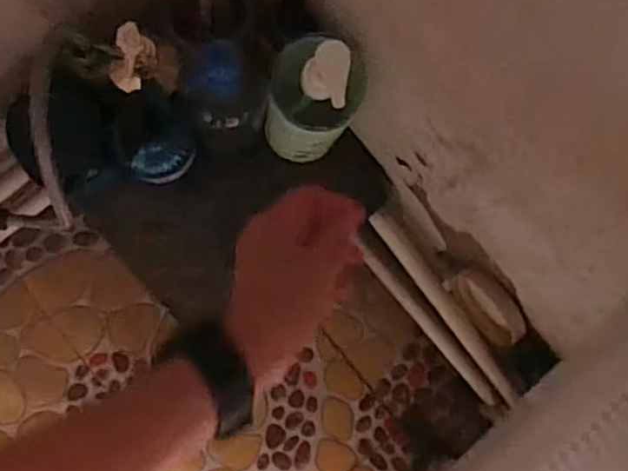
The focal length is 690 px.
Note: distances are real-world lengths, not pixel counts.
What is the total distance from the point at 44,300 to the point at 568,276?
0.731 meters

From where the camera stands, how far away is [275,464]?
100.1 cm

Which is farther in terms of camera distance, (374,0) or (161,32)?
(161,32)

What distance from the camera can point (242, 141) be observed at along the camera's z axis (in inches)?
30.03

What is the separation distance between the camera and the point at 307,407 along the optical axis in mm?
1007

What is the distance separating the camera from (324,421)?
100.9cm

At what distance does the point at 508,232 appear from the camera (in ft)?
2.058

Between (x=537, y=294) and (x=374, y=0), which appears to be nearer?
(x=374, y=0)

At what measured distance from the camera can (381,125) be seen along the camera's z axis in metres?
0.704

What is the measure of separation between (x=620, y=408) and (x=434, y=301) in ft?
1.551

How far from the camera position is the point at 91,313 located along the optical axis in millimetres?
997

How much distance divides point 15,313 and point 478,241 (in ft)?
2.215

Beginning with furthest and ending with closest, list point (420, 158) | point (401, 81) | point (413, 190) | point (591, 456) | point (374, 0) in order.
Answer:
1. point (413, 190)
2. point (420, 158)
3. point (401, 81)
4. point (374, 0)
5. point (591, 456)

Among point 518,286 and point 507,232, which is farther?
point 518,286

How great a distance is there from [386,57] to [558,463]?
347 millimetres

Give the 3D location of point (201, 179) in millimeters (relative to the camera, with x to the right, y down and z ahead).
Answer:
(-127, -63, 767)

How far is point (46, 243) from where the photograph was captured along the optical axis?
0.984m

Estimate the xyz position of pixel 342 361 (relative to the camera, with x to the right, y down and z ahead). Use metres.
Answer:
(0.042, 0.186, 1.019)

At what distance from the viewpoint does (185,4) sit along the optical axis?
68.0cm

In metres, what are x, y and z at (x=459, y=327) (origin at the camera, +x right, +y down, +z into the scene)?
(0.174, 0.109, 0.833)

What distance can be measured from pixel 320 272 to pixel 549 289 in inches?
13.13

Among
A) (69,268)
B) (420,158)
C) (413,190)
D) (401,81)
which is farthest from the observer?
(69,268)

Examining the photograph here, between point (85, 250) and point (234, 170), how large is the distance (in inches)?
13.37
